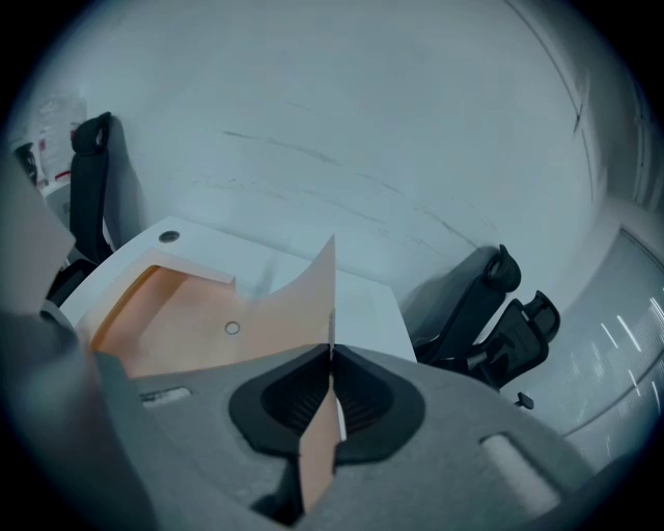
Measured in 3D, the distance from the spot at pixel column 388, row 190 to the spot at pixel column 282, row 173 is 0.308 m.
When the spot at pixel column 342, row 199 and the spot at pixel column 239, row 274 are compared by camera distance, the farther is the spot at pixel column 342, row 199.
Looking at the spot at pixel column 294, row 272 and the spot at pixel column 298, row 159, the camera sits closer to the spot at pixel column 298, row 159.
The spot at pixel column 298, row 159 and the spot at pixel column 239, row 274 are 0.347 m apart.
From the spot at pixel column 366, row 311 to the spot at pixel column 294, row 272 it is 0.251 m.
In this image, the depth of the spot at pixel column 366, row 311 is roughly 0.457 m.
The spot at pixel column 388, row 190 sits 0.424 m from the camera.
